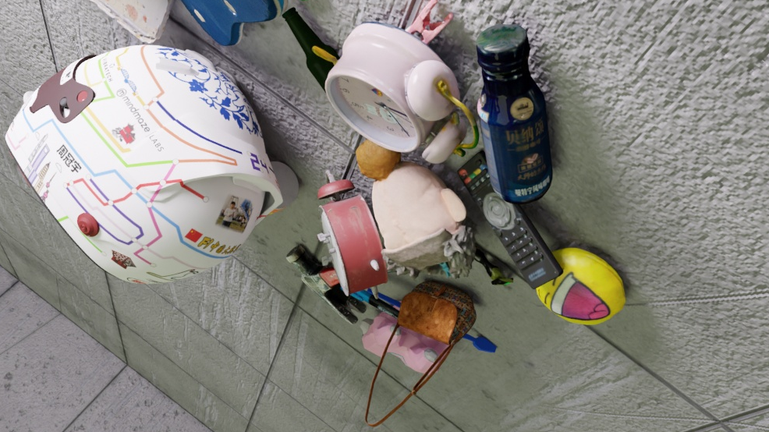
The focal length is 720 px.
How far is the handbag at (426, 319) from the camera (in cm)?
85.9
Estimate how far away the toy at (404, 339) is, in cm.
101.0
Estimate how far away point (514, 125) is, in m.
0.567
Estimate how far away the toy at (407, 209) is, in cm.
74.7
